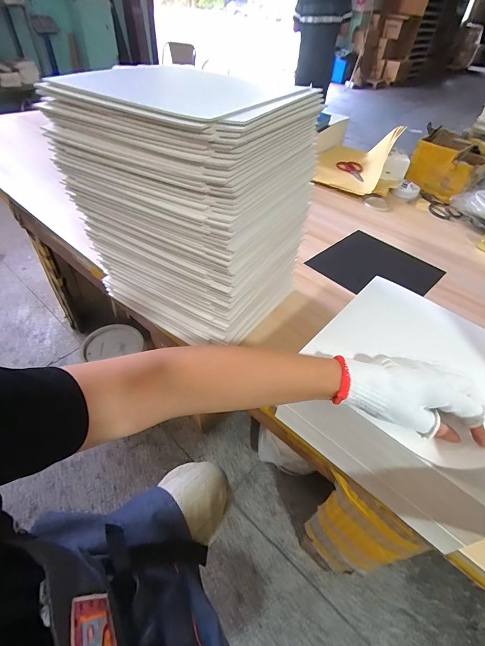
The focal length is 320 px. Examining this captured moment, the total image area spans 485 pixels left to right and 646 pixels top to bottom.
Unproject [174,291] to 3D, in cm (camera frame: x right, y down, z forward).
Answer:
(-11.3, -5.4, 52.9)

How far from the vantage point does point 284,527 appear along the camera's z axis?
42.71 inches

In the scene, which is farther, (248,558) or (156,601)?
(248,558)

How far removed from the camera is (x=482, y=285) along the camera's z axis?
0.756 metres

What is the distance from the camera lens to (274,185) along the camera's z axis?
0.432m

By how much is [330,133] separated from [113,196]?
1.086m

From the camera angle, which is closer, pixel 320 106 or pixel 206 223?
pixel 206 223

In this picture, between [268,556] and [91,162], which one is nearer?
[91,162]

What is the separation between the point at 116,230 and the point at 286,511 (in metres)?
1.081

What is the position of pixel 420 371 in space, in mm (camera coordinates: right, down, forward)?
(187, 51, 331)

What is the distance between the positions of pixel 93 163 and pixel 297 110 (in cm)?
28.0

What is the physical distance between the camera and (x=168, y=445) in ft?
4.183

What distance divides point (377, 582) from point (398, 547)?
60.8cm

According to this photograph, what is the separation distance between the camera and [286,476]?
1.170 m

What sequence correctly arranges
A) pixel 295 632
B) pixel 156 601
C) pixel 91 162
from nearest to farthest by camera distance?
pixel 91 162, pixel 156 601, pixel 295 632

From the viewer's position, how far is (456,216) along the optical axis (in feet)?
3.130

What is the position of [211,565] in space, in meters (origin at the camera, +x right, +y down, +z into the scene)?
(-0.096, 0.749, 1.010)

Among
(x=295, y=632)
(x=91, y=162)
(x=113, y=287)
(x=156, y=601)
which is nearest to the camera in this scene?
(x=91, y=162)

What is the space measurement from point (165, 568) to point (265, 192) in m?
0.592

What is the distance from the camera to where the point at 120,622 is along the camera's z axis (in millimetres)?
408

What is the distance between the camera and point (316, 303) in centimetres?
68.6

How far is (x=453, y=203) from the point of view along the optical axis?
922 mm

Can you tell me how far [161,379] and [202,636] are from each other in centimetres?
45.2
